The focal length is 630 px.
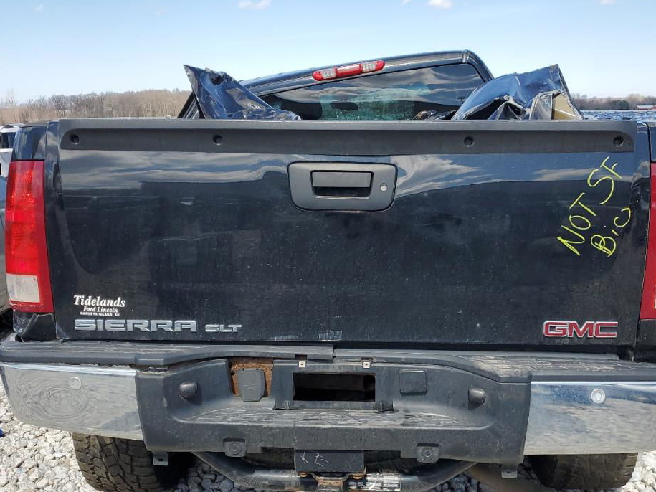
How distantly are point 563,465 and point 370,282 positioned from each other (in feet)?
4.54

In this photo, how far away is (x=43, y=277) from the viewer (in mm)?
2258

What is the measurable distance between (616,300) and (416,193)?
778 millimetres

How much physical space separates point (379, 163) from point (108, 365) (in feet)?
3.74

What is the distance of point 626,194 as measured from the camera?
80.5 inches

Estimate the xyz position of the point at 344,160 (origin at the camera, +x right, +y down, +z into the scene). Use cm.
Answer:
(6, -29, 215)

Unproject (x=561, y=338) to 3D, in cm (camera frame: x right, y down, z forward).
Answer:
(81, 32, 214)

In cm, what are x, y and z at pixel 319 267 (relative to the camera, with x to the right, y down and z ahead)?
(-3, 8, 218)

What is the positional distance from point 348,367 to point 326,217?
1.69 ft

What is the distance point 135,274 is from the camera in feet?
7.31

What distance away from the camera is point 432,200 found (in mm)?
2111

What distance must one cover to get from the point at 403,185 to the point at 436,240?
22cm

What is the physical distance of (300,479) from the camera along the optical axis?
2.24 metres

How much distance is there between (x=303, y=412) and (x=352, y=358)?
0.25 metres

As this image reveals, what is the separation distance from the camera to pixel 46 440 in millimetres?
3619

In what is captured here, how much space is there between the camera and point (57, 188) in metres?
2.21

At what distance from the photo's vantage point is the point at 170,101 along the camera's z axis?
942 centimetres

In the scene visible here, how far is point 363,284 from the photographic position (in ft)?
7.13
